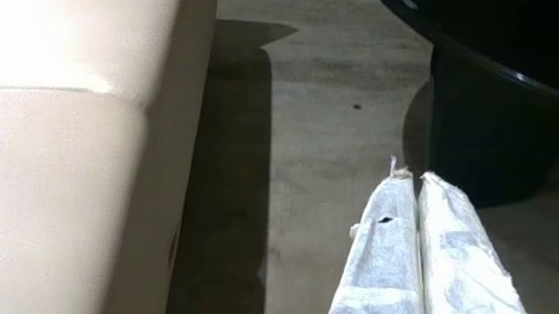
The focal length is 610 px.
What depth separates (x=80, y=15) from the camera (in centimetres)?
68.8

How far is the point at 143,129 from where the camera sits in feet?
1.869

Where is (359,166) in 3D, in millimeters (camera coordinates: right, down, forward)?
(156, 21, 1175)

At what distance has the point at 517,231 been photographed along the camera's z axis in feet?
3.404

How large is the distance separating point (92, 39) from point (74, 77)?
0.224ft

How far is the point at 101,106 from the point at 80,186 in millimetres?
117

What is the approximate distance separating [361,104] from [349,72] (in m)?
0.137

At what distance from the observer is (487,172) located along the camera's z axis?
1.018 m

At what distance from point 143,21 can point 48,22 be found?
0.303ft

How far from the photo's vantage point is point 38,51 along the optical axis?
24.81 inches

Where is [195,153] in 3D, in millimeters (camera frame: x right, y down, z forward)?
(-159, -2, 1195)

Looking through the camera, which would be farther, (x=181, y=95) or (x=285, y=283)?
(x=285, y=283)

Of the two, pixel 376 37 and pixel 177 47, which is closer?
pixel 177 47

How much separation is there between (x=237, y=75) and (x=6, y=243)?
3.421 feet

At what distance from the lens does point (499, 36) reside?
0.694 m

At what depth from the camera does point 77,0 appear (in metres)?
0.712

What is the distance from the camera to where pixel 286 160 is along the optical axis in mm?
1185

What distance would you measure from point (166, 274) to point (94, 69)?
23.3cm

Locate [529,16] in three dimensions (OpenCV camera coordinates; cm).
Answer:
(31.5, -17.7, 74.8)

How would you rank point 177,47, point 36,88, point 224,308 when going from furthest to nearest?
point 224,308, point 177,47, point 36,88

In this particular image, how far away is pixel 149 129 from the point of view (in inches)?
22.84

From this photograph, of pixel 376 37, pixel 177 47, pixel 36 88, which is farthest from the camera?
pixel 376 37
